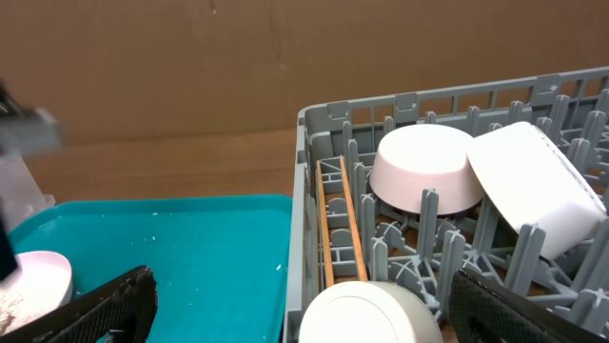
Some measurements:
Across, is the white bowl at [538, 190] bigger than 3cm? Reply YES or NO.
YES
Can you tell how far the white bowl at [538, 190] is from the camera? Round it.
22cm
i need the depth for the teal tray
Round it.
37cm
